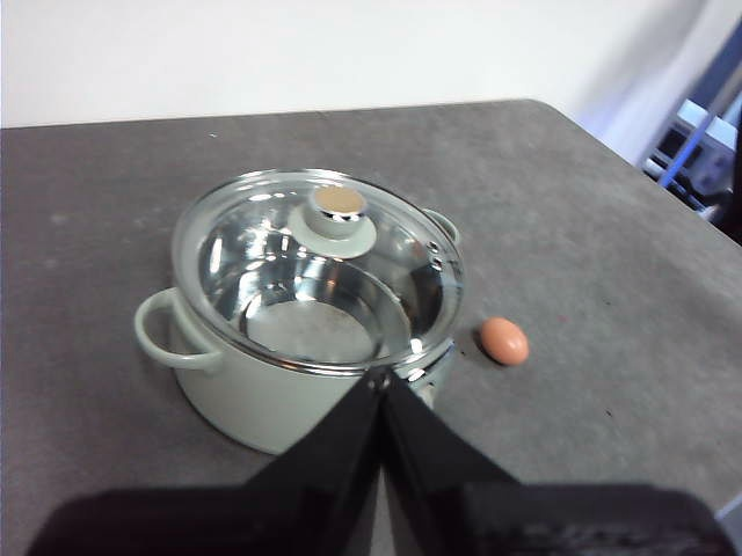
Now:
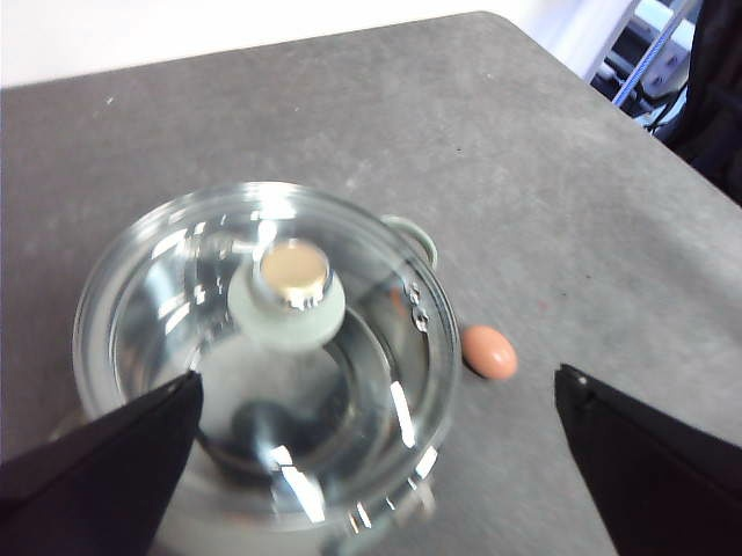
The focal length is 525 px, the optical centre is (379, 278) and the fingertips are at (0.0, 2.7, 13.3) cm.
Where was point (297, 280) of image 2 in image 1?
[340, 209]
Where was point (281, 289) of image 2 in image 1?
[327, 209]
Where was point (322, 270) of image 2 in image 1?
[359, 204]
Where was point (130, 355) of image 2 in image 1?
[213, 273]
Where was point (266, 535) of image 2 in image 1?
[306, 375]
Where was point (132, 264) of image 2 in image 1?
[227, 205]
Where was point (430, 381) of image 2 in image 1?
[441, 314]
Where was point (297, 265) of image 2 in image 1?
[341, 200]
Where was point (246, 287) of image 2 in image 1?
[303, 216]
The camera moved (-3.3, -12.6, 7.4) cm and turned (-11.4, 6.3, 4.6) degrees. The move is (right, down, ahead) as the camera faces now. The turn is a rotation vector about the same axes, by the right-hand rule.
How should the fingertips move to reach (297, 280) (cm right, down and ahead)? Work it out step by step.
Match in image 1: (340, 209)
Lens distortion: small
With the camera's turn undone = (340, 209) rotated by (11.4, -6.3, -4.6) degrees = (268, 102)
Parallax in y = 102 - 280 = -178 px
Pixels from centre = 102 - 278 = -176 px
Depth = (focal length * move down - pixels from centre * move ahead) / parallax = (525 * (-12.6) - (-176) * 7.4) / (-178) = (-6615 - (-1302.4)) / (-178) = -5312.6 / (-178) = 29.8 cm
Right of the camera = (x - centre x) * depth / focal length = (297 - 379) * 29.8 / 525 = -4.7 cm
Down from the camera = (y - centre y) * depth / focal length = (280 - 278) * 29.8 / 525 = 0.1 cm
From the fingertips = (right, down, depth) - fingertips = (-4.7, 0.1, 29.8) - (0.0, 2.7, 13.3) = (-4.7, -2.6, 16.5) cm
Between the fingers? no
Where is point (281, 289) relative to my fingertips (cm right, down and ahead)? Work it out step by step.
Match in image 1: (327, 209)
Lens distortion: small
With the camera's turn undone = (327, 209) rotated by (11.4, -6.3, -4.6) degrees = (254, 103)
Parallax in y = 103 - 289 = -186 px
Pixels from centre = 103 - 278 = -175 px
Depth = (focal length * move down - pixels from centre * move ahead) / parallax = (525 * (-12.6) - (-175) * 7.4) / (-186) = (-6615 - (-1295)) / (-186) = -5320 / (-186) = 28.6 cm
Right of the camera = (x - centre x) * depth / focal length = (281 - 379) * 28.6 / 525 = -5.3 cm
Down from the camera = (y - centre y) * depth / focal length = (289 - 278) * 28.6 / 525 = 0.6 cm
From the fingertips = (right, down, depth) - fingertips = (-5.3, 0.6, 28.6) - (0.0, 2.7, 13.3) = (-5.3, -2.1, 15.3) cm
Between the fingers? no
